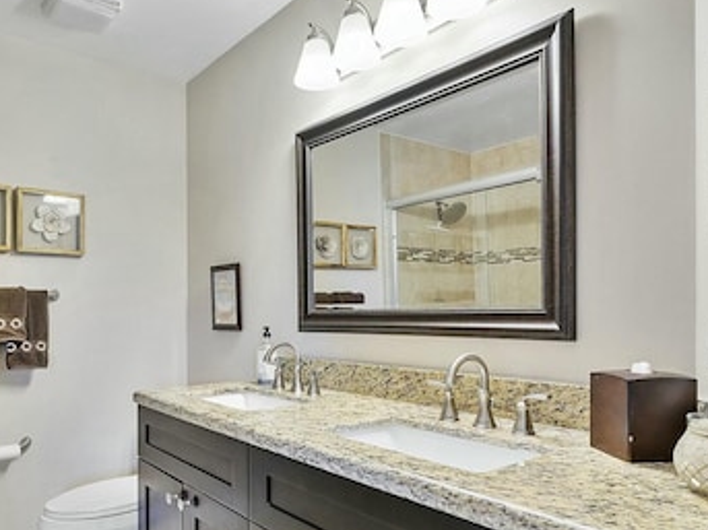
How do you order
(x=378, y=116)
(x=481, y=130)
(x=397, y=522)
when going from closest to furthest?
(x=397, y=522), (x=481, y=130), (x=378, y=116)

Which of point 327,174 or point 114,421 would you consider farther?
point 114,421

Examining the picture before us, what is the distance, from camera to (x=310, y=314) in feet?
7.19

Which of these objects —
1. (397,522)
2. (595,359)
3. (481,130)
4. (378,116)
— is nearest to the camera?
(397,522)

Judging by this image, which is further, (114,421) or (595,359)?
(114,421)

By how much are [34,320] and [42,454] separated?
0.61m

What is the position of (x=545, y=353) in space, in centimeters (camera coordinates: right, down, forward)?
(48, 23, 147)

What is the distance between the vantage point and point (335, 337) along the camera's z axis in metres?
2.12

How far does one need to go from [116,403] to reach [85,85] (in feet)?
4.97

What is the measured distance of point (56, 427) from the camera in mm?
2508

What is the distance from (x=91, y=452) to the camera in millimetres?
2606

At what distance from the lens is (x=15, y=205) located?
2.47 meters

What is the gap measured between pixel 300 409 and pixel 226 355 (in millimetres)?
1106

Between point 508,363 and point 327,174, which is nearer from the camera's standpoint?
point 508,363

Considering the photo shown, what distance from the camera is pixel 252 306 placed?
2.53 m

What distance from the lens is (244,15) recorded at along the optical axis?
8.07 ft

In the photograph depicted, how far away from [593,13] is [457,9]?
0.35m

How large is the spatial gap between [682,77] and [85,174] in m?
2.41

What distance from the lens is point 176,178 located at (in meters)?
3.00

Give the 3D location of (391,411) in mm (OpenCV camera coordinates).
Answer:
(103, 423, 1631)

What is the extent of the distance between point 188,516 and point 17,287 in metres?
1.40

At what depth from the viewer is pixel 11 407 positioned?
240 cm

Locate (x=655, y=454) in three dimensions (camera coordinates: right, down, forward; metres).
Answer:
(0.55, 0.35, 1.07)
